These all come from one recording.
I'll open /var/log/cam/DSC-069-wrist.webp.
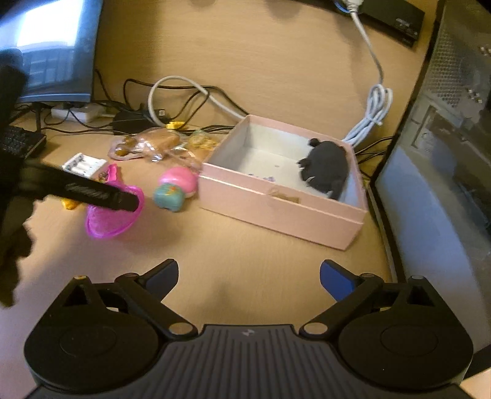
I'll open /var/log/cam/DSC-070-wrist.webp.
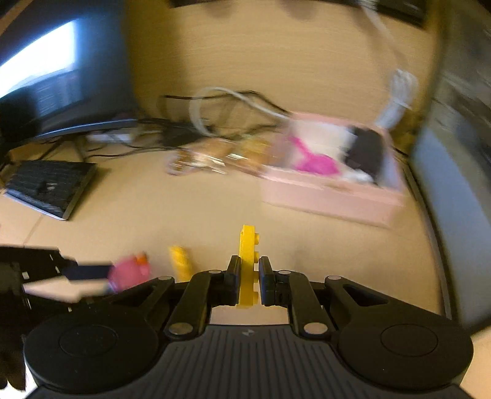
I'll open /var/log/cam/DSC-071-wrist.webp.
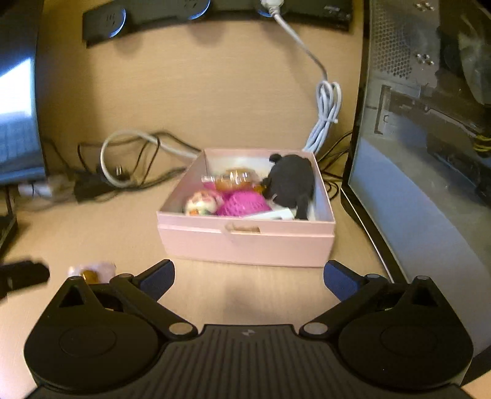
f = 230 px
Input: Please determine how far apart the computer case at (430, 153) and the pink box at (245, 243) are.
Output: approx. 25.9 centimetres
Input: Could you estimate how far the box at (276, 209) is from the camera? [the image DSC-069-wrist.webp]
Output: approx. 26.6 centimetres
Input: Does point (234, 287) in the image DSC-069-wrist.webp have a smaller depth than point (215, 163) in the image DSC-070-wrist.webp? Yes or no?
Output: yes
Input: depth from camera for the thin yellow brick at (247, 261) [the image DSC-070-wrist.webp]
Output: approx. 12.7 centimetres
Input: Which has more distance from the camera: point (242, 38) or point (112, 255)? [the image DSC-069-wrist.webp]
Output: point (242, 38)
